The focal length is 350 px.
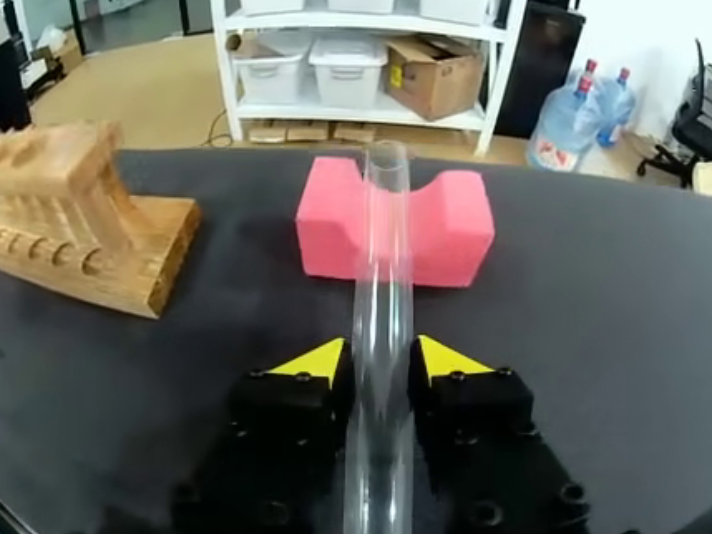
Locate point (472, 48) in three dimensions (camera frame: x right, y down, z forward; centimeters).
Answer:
(47.1, -89.7, 119.0)

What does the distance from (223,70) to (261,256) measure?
4.616 feet

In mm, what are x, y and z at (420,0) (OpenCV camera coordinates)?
(206, -913, 939)

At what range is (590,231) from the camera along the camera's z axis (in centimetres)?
18.9

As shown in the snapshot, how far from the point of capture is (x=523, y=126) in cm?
148.0

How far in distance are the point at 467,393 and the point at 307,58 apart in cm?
151.3

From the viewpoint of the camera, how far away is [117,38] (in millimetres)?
2491

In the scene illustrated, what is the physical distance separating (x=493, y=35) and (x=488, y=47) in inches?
8.94

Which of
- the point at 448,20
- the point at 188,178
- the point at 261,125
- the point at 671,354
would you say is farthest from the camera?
the point at 261,125

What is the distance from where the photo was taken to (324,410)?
7.6 centimetres

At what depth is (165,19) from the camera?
241.5cm

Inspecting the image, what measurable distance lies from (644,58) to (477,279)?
89.73 inches

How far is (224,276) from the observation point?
16.7cm

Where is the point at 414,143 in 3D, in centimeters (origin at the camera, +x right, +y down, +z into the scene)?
(25.2, -54.3, 146.3)

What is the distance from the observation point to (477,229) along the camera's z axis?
0.137m

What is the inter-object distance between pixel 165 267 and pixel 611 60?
7.408ft

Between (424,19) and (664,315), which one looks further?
(424,19)

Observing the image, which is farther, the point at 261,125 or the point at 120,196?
the point at 261,125

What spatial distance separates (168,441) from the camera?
11.8cm

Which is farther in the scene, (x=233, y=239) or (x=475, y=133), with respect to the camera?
(x=475, y=133)

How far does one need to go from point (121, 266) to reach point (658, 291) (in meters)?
0.304

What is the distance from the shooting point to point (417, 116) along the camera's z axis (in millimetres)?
1336

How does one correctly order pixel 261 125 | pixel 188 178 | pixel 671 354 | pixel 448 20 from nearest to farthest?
pixel 671 354 → pixel 188 178 → pixel 448 20 → pixel 261 125
